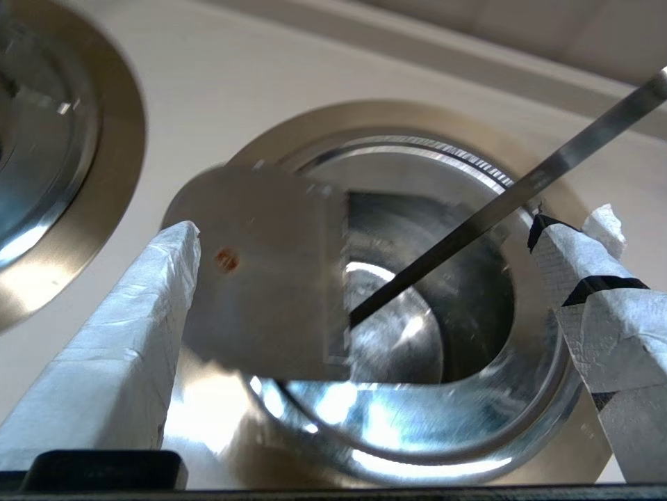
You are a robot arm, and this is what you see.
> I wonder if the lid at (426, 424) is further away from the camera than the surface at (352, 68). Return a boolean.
False
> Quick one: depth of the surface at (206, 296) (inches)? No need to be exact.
Approximately 10 inches.
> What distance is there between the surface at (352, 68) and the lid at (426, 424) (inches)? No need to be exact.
Approximately 11 inches.
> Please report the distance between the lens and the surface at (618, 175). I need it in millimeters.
Approximately 352 millimeters.
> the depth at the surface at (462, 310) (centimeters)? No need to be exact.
Approximately 29 centimeters.
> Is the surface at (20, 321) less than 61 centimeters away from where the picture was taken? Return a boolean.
True
